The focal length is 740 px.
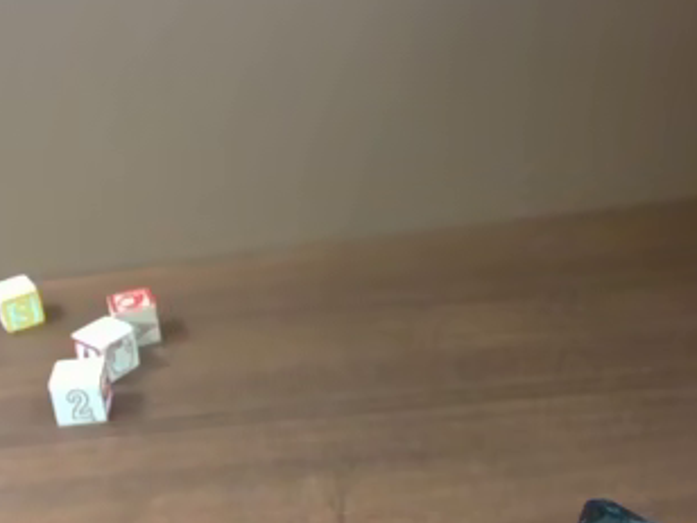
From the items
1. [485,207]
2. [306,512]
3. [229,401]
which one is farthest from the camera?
[485,207]

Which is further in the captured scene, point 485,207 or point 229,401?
point 485,207

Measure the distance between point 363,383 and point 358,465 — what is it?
74 mm

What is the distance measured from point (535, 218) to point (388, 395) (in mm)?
294

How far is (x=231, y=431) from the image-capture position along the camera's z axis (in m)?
0.414

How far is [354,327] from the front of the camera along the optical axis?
1.700 ft

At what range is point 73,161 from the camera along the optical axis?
0.563 metres

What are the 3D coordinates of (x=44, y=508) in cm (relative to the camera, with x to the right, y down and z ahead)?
(-15.6, 12.8, 35.6)

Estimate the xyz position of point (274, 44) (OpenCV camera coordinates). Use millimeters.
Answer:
(-58, -167, 563)

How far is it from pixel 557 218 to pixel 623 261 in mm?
90

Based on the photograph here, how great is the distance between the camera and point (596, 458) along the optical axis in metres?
0.395

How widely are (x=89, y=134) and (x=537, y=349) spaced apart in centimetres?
36.3

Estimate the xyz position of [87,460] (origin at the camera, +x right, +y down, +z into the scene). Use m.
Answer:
(-0.145, 0.111, 0.390)

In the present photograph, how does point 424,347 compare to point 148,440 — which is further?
point 424,347

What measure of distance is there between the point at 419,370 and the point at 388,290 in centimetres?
10.9

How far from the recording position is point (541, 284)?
0.568 meters

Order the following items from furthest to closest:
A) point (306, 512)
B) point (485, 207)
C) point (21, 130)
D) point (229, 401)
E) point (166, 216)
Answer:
point (485, 207), point (166, 216), point (21, 130), point (229, 401), point (306, 512)

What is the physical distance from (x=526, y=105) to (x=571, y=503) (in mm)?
360

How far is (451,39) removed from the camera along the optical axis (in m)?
0.594

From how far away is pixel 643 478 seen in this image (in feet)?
1.253

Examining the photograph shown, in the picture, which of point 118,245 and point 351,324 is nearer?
point 351,324

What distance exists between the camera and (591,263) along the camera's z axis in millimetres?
598

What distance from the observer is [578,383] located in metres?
0.455
